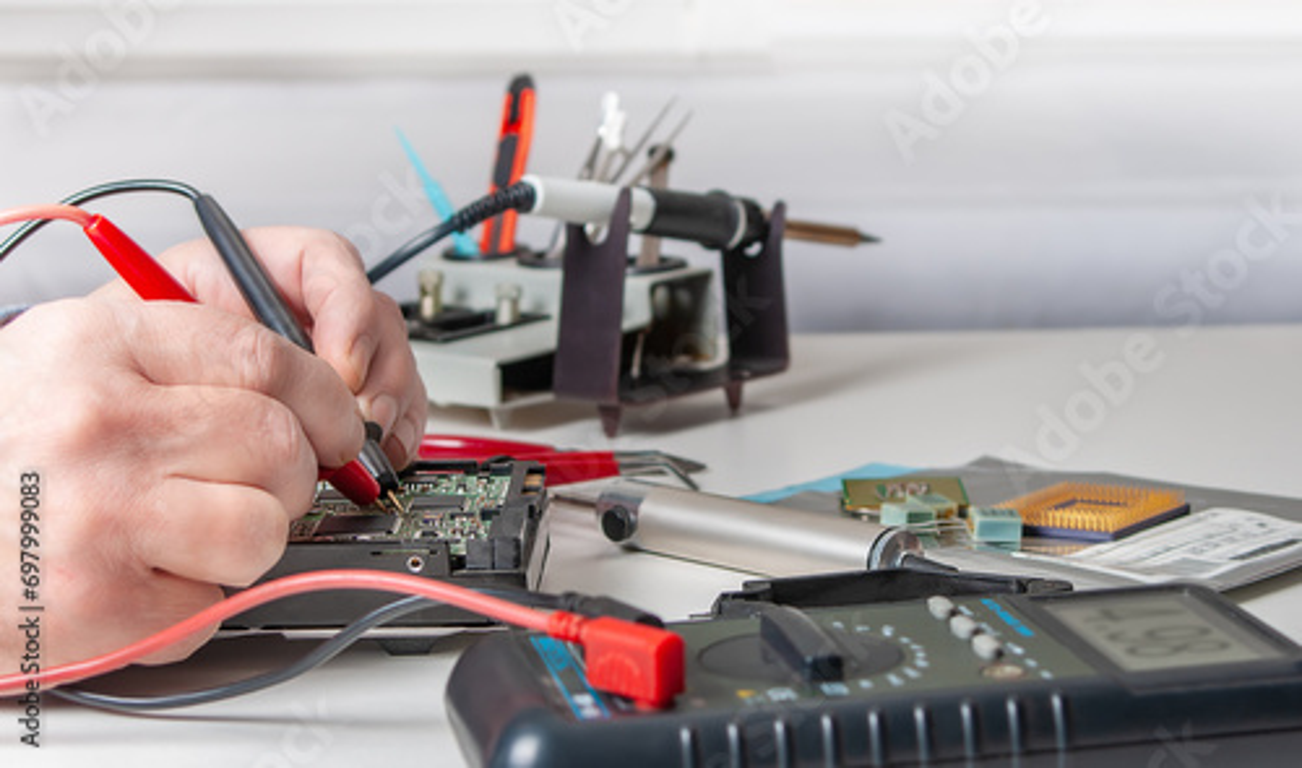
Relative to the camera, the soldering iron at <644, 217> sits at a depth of 98 cm.
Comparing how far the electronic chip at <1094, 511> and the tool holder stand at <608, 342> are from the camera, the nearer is the electronic chip.
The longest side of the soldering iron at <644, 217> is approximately 21 cm.
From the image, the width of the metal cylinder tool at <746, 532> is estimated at 2 cm.
